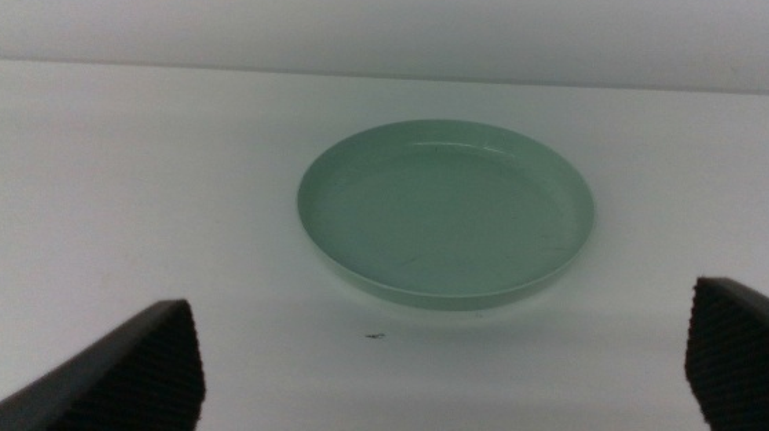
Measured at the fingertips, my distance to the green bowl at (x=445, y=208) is 29.8 centimetres.
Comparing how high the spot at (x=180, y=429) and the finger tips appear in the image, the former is lower.
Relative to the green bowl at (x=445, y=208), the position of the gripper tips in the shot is lower.
